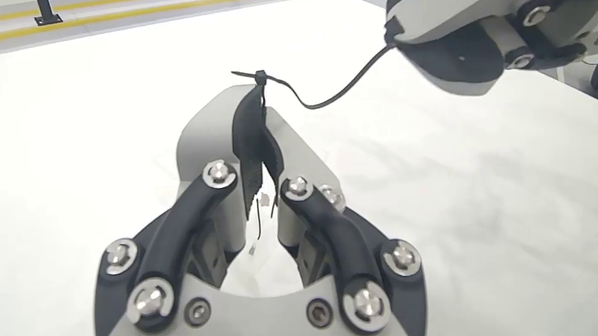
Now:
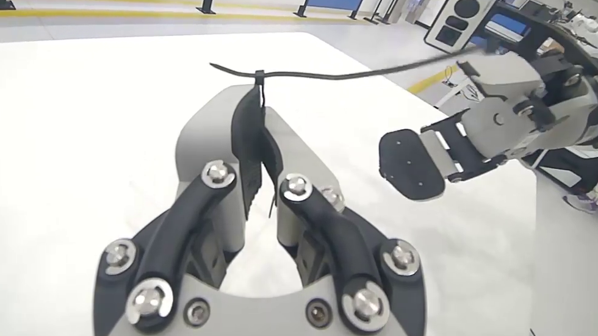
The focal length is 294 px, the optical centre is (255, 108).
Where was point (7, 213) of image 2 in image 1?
[45, 199]
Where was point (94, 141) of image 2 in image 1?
[124, 125]
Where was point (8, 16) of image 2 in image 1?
[56, 29]
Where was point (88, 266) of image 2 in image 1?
hidden
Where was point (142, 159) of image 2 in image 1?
[170, 138]
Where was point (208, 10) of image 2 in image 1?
out of view
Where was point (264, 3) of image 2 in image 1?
out of view
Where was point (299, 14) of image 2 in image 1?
out of view
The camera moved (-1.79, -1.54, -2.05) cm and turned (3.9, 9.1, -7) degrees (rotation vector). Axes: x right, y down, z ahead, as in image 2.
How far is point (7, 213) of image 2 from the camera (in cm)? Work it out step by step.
Same point in image 1: (45, 199)
Lens distortion: too large to triangulate
Depth by eye ~ 19.6 cm
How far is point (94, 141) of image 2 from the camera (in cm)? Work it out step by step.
Same point in image 1: (124, 125)
Lens distortion: small
Corrected for the turn = (124, 125) rotated by (-3.9, -9.1, 7) degrees = (60, 127)
Disparity in x = 60 - 94 = -34 px
Pixels from centre = 60 - 255 = -195 px
Depth = (focal length * move right - pixels from centre * move ahead) / disparity = (294 * (-1.79) - (-195) * (-2.05)) / (-34) = (-526.26 - 399.75) / (-34) = -926.01 / (-34) = 27.2 cm
